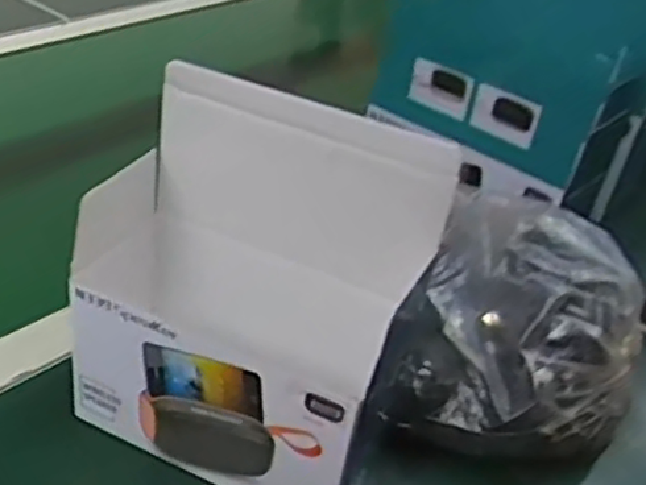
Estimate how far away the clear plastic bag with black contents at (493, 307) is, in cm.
51.5
